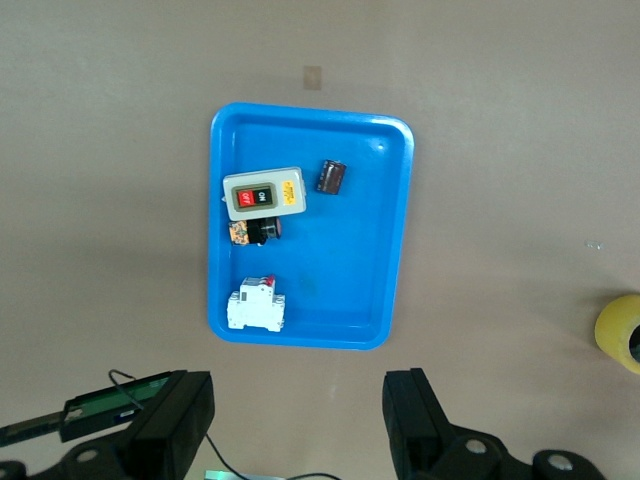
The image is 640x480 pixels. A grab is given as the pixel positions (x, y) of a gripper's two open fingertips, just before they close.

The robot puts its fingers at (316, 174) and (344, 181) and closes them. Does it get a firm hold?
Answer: Yes

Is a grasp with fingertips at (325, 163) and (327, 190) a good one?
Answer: No

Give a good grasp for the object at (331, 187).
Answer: [[323, 198], [341, 155]]

